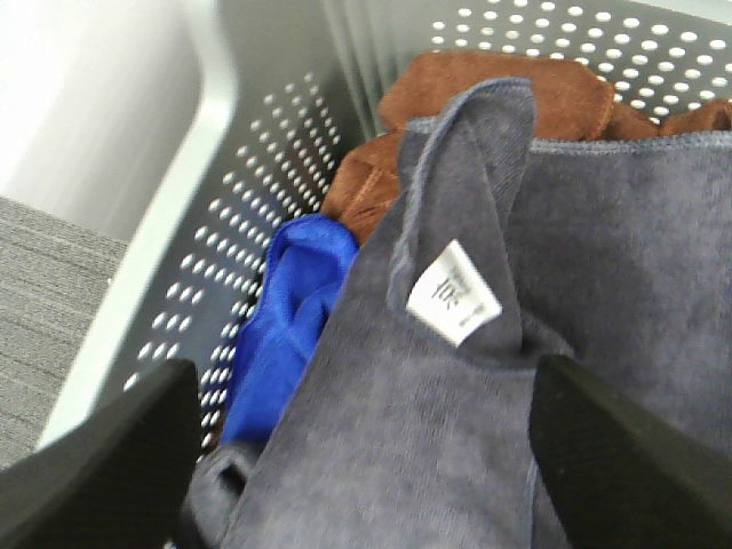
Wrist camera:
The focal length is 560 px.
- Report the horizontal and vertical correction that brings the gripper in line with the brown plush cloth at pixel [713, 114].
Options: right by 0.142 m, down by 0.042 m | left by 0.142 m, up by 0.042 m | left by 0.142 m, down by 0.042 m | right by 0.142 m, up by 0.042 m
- right by 0.142 m, up by 0.042 m
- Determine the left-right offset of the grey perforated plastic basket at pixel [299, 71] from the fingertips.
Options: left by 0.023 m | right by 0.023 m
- left by 0.023 m
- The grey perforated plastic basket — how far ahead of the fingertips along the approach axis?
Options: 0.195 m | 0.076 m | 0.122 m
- 0.122 m
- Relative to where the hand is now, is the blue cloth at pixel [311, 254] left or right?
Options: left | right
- left
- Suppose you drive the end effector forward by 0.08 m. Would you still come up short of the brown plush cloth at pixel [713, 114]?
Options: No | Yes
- Yes
